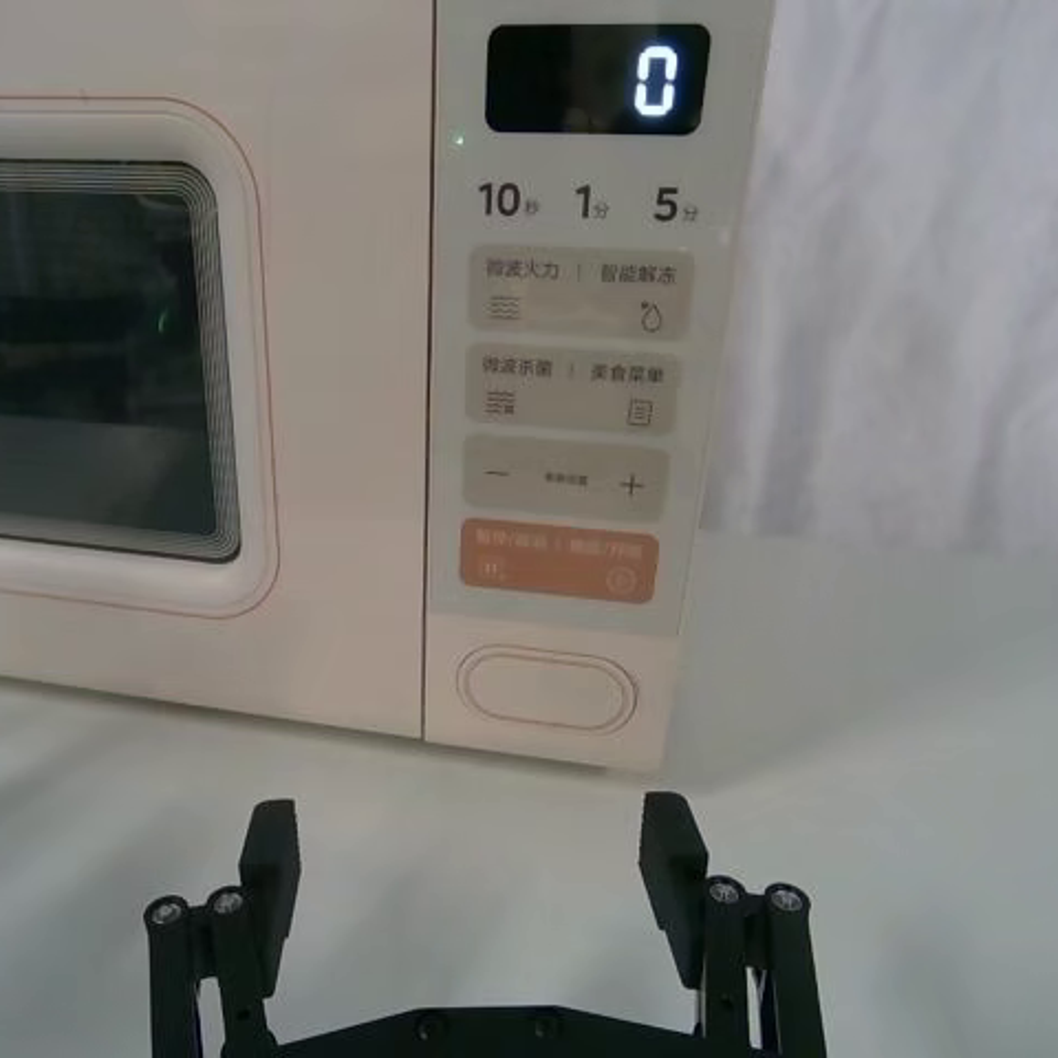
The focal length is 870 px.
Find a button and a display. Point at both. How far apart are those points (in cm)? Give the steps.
Button: at (545, 691), depth ≈ 27.7 cm
Display: at (600, 82), depth ≈ 20.5 cm
Gap in the image plane ≈ 15.7 cm
Depth gap = 27.7 - 20.5 = 7.2 cm
Straight-line distance = √(gap in the image plane² + depth gap²) = √(15.7² + 7.2²) = 17.3 cm
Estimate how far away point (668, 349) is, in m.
0.227
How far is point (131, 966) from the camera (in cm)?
23.0
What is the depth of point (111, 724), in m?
0.322
